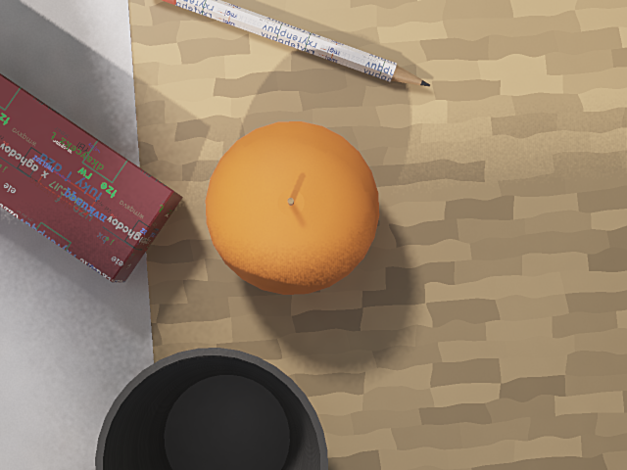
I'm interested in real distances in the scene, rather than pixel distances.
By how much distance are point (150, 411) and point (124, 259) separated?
0.066 metres

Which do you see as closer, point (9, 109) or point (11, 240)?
point (9, 109)

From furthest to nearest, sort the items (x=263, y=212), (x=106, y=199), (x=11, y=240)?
(x=11, y=240), (x=106, y=199), (x=263, y=212)

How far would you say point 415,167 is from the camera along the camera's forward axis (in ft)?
1.785

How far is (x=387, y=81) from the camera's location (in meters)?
0.546

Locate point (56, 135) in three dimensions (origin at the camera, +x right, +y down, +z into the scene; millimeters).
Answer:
(-112, -43, 508)

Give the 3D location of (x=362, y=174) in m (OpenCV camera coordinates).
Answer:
(0.021, -0.025, 0.490)

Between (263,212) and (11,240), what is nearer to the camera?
(263,212)

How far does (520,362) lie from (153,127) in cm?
20.3

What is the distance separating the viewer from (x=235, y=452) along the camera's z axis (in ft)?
1.749

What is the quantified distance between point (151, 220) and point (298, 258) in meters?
0.072

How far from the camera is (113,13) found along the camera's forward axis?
546mm

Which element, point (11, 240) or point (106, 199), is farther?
point (11, 240)

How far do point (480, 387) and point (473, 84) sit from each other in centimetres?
14.1

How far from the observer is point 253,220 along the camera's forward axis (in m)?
0.476

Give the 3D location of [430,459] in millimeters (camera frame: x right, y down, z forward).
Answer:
(54, 104, 538)

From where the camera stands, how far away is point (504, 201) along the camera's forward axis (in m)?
0.543

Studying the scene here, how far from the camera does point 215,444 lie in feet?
1.750

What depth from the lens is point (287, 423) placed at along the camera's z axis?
1.751 ft

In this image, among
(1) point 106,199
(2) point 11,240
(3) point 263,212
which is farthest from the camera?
(2) point 11,240

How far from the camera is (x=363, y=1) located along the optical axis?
1.797ft

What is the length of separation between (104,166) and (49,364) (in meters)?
0.100

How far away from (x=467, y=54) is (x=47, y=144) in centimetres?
19.8
